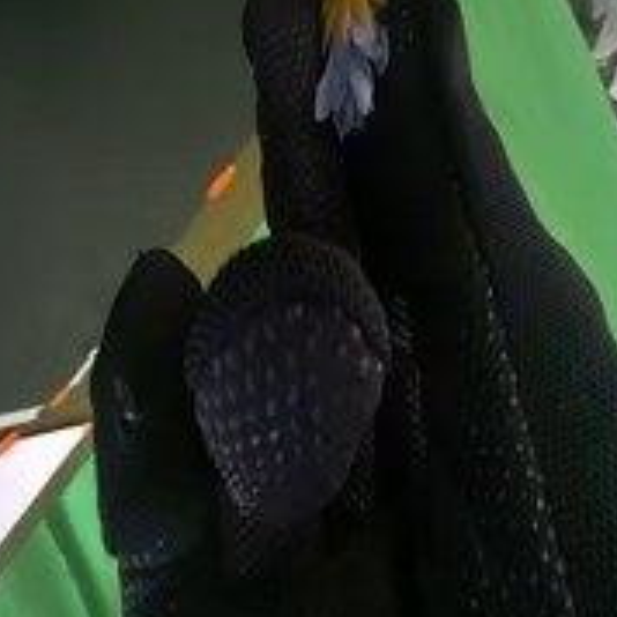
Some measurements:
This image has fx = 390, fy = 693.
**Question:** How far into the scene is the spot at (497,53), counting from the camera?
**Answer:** 1071 mm or so.

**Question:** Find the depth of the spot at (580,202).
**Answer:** Estimated at 1034 mm.

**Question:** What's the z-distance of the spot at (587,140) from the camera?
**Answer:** The camera is 1050 mm from the spot at (587,140).

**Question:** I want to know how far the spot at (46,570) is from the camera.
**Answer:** Its depth is about 1044 mm.

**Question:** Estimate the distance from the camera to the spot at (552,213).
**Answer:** It's roughly 1030 mm from the lens.

